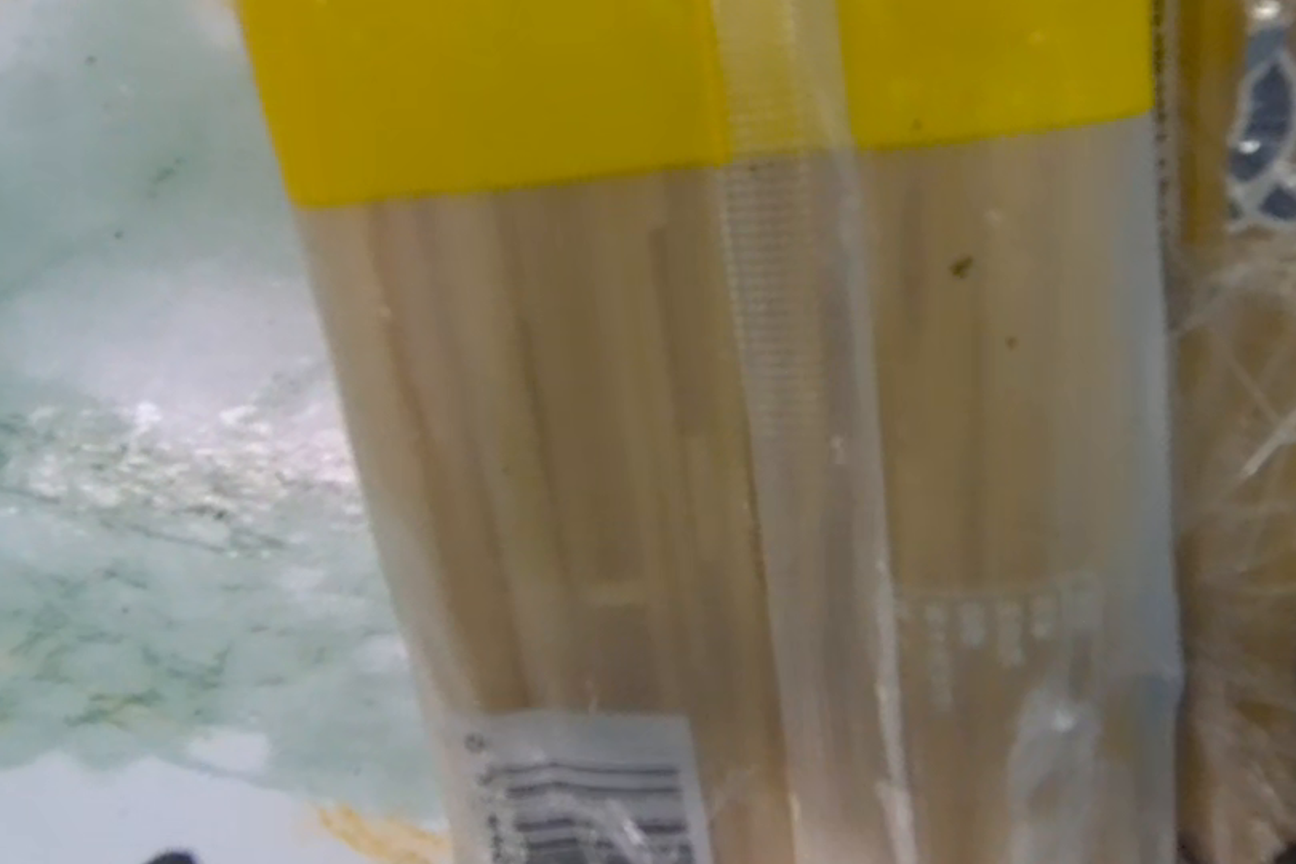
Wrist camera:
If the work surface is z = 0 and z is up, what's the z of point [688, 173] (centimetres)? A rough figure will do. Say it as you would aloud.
Four centimetres.

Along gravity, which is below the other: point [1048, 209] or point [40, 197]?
Point [40, 197].

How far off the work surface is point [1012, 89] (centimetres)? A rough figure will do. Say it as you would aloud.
Four centimetres.

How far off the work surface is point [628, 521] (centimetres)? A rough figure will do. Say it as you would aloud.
Three centimetres.

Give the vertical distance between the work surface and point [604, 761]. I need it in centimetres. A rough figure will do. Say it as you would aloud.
Three centimetres.

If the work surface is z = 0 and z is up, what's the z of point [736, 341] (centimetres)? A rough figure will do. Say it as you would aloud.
Four centimetres.

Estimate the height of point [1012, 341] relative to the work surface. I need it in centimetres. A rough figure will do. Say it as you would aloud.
Four centimetres.

